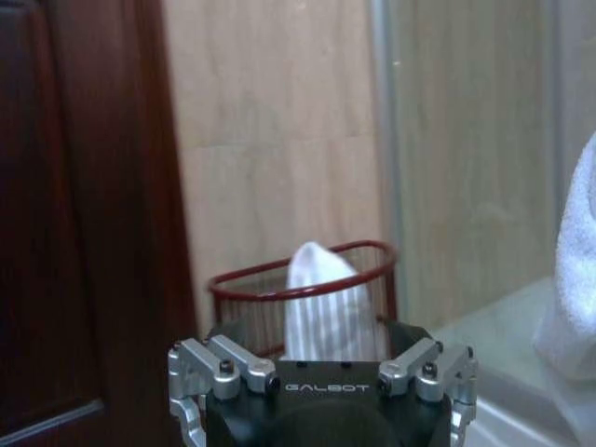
Depth to the hamper at pixel column 307, row 290, please. Give it in mm.
472 millimeters

Depth to the spot at column 345, row 352, please. Give it in mm.
518 millimeters

Depth to the spot at column 18, row 295, please. Give it in mm.
567 millimeters

Depth to the spot at column 505, row 328, please. Give it in mm.
586 millimeters

Depth to the spot at column 155, row 215, please. Give it in mm.
563 millimeters

